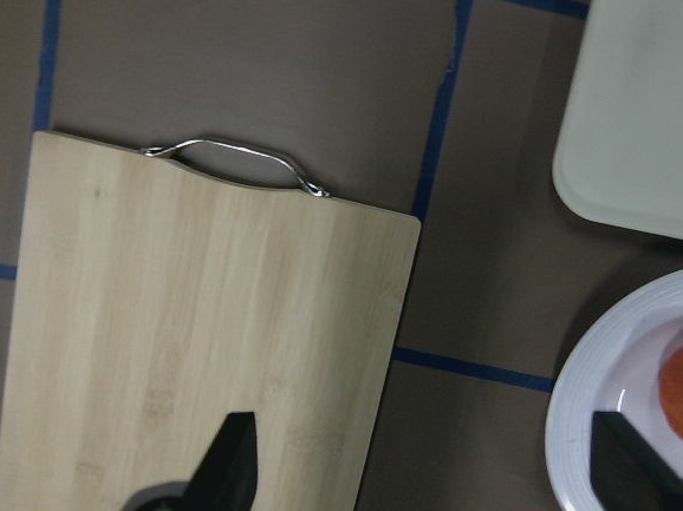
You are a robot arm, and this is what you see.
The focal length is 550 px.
Q: What's the remaining forward stroke to the wooden cutting board seen at column 186, row 297?
A: 0.189 m B: 0.409 m C: 0.885 m
A: A
Q: The wooden cutting board seen at column 186, row 297 right of the gripper?
A: Yes B: No
A: B
